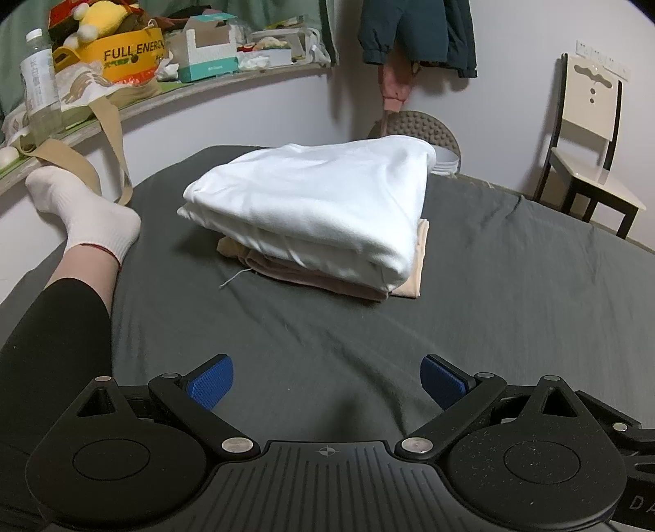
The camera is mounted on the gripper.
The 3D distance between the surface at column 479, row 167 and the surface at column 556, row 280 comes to 141 centimeters.
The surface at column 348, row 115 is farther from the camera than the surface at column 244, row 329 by 112 centimeters.
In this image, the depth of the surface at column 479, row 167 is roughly 137 centimeters.
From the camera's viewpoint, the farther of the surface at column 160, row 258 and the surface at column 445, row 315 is the surface at column 160, row 258.
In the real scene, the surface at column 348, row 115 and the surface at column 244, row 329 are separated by 141 centimeters, point to point.
